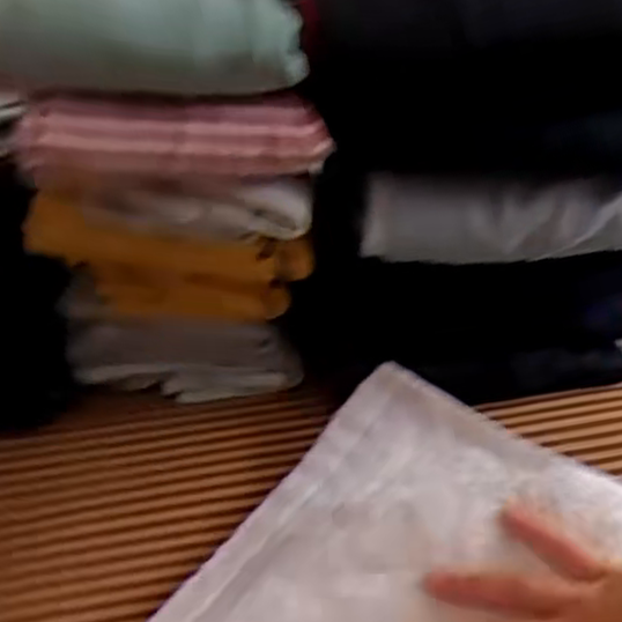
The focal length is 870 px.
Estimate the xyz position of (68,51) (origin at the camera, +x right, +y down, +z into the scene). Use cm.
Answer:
(-11.8, -12.6, 42.1)

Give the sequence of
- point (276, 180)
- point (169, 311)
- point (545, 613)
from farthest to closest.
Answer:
point (169, 311)
point (276, 180)
point (545, 613)

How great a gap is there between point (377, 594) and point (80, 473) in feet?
0.67

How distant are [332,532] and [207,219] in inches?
7.09

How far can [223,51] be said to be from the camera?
42.3 cm

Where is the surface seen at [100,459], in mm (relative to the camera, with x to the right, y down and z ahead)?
(-132, 93, 542)

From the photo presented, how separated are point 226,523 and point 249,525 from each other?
29mm

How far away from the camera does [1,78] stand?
1.447 ft

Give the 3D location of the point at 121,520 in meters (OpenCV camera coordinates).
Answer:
(-0.110, 0.122, 0.506)

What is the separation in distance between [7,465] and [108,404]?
2.88 inches

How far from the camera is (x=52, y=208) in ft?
1.59

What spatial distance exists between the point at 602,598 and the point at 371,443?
0.16 m

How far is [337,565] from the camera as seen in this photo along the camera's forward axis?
17.71 inches

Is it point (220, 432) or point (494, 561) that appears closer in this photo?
point (494, 561)

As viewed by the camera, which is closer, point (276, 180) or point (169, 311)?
point (276, 180)

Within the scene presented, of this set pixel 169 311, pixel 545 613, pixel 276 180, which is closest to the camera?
pixel 545 613

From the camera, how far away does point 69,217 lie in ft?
1.60

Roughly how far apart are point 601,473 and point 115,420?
11.79 inches

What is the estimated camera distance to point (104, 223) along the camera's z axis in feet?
1.60

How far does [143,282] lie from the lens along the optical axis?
0.53 meters

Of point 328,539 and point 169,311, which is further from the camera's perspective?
point 169,311

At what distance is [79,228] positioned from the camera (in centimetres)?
49.1

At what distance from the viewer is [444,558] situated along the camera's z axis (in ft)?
1.47
